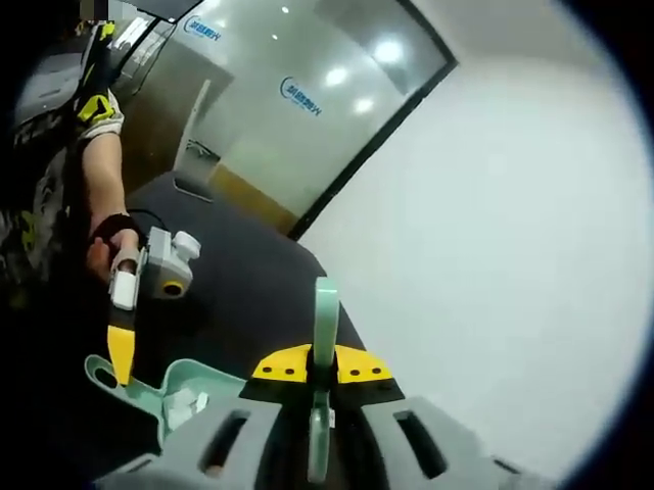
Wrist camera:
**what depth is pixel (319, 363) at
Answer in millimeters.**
84 mm

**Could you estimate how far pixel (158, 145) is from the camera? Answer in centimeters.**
72.9 cm

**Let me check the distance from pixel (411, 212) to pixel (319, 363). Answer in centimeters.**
68.5 cm

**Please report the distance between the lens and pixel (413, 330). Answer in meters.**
0.491 m

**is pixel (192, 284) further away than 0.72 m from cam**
no

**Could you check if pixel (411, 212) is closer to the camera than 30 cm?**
no

